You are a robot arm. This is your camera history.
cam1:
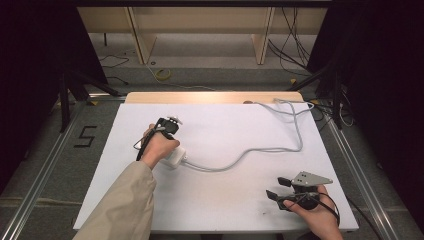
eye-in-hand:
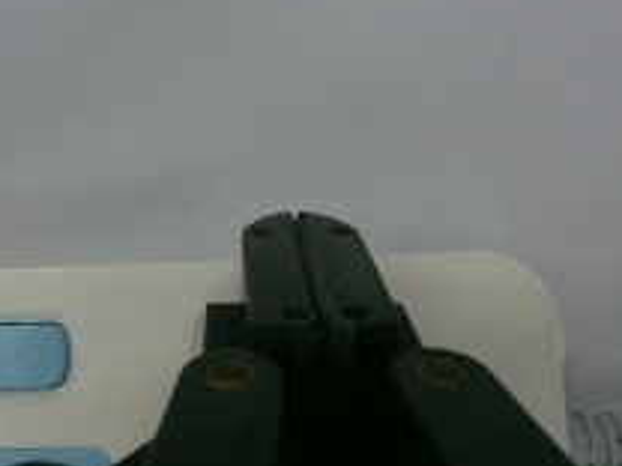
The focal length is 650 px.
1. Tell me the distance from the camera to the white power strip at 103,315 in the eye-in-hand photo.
Approximately 111 millimeters
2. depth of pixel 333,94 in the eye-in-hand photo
Approximately 148 millimeters
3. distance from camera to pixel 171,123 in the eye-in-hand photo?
Approximately 146 millimeters
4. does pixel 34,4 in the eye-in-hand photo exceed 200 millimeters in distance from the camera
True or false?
False
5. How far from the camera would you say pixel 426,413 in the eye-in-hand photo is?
Approximately 66 millimeters
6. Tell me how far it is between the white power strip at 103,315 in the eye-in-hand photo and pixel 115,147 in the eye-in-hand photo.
Approximately 49 millimeters
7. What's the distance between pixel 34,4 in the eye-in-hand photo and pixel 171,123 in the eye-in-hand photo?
Approximately 46 millimeters
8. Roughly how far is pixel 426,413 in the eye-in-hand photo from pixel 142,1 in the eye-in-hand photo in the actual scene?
Approximately 122 millimeters
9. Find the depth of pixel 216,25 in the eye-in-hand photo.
Approximately 149 millimeters
